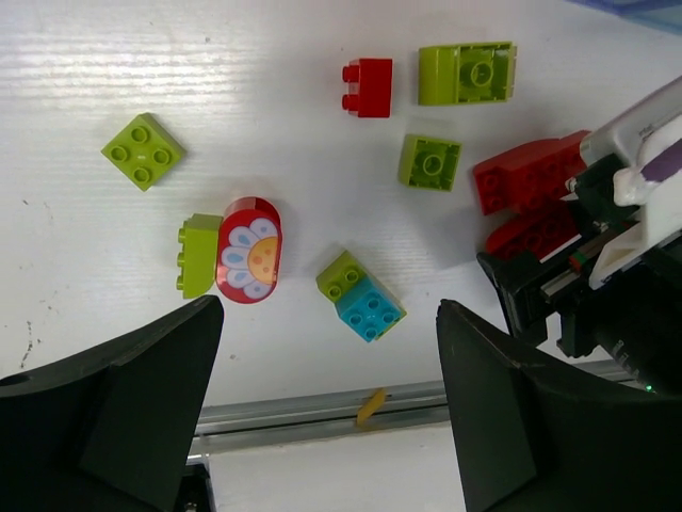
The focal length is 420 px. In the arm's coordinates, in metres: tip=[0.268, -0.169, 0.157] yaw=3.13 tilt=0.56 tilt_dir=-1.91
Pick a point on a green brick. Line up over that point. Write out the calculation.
Green brick: pixel (143, 152)
Where the gripper would land: (290, 210)
Gap right in the picture ≈ -0.084 m
Gap up in the picture ≈ 0.043 m
Picture right, in the arm's axes = (cos(yaw), sin(yaw)) = (cos(3.13), sin(3.13)) = (-1.000, 0.012)
Picture up, in the arm's axes = (-sin(yaw), cos(yaw)) = (-0.012, -1.000)
Move = gap right × picture right + gap up × picture up = -0.084 × (-1.000, 0.012) + 0.043 × (-0.012, -1.000) = (0.083, -0.044) m
Target = tip + move = (0.268, -0.169) + (0.083, -0.044) = (0.351, -0.213) m
Length of the move = √(0.083² + (-0.044)²) = 0.094 m
Lined up before moving (within 0.02 m)? 0.094 ≥ 0.02, so no
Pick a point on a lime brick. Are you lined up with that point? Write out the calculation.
Lime brick: pixel (197, 235)
Where the gripper would land: (290, 210)
Gap right in the picture ≈ -0.057 m
Gap up in the picture ≈ -0.005 m
Picture right, in the arm's axes = (cos(yaw), sin(yaw)) = (cos(3.13), sin(3.13)) = (-1.000, 0.012)
Picture up, in the arm's axes = (-sin(yaw), cos(yaw)) = (-0.012, -1.000)
Move = gap right × picture right + gap up × picture up = -0.057 × (-1.000, 0.012) + (-0.005) × (-0.012, -1.000) = (0.057, 0.004) m
Target = tip + move = (0.268, -0.169) + (0.057, 0.004) = (0.325, -0.165) m
Length of the move = √(0.057² + 0.004²) = 0.057 m
Lined up (within 0.02 m)? 0.057 ≥ 0.02, so no
